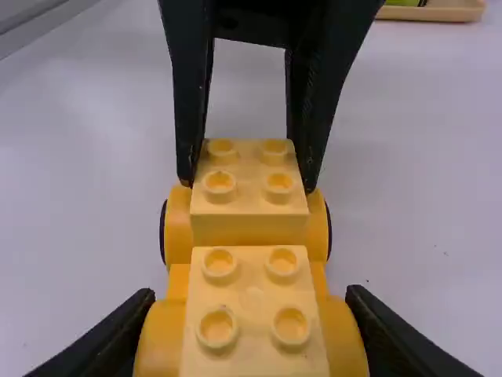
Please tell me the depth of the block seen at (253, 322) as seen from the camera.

~7.0cm.

